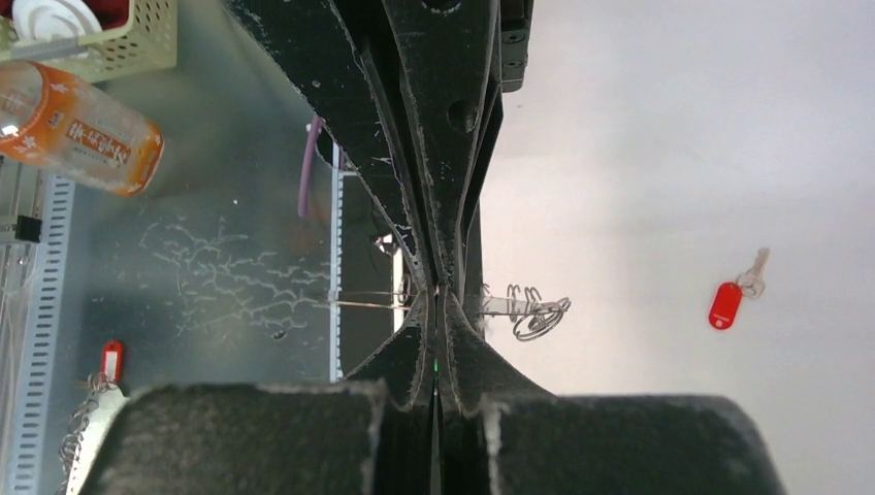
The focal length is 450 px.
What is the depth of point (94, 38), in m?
0.482
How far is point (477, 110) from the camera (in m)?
0.107
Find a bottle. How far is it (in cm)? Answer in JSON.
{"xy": [71, 133], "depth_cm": 42.2}
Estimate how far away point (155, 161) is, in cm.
52.4
